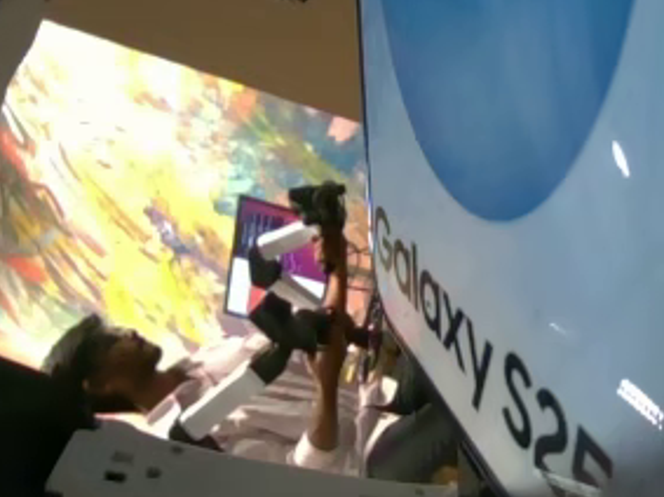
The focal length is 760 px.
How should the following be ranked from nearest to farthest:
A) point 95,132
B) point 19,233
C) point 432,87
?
point 432,87 < point 95,132 < point 19,233

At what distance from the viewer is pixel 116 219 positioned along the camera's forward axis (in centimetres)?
272.5

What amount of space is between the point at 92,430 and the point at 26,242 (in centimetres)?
262.2

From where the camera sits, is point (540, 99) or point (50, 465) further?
point (50, 465)

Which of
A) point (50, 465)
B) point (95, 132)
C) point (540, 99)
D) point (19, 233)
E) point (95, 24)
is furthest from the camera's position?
point (19, 233)

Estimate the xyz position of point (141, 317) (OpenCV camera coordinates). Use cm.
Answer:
(-65.5, 24.8, 289.7)

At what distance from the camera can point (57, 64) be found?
8.172ft

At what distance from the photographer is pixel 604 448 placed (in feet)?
0.16

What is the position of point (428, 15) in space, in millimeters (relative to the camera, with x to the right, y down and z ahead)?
(9, -23, 74)

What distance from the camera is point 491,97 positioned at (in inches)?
2.41

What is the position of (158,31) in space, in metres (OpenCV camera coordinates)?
(-0.162, -0.210, 0.786)

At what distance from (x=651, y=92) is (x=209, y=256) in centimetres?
275.9

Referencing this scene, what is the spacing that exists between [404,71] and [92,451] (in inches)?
11.34

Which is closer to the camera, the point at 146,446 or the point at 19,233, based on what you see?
the point at 146,446

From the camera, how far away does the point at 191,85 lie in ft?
8.16

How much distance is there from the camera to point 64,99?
254.1cm

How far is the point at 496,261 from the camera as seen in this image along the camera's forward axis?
65mm

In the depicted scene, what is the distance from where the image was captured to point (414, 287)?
0.09 metres

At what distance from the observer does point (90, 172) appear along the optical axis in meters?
2.65

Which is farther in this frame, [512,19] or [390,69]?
[390,69]

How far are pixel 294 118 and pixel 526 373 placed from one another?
8.192ft

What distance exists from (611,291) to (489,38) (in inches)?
0.96

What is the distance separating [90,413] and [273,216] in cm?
230.2
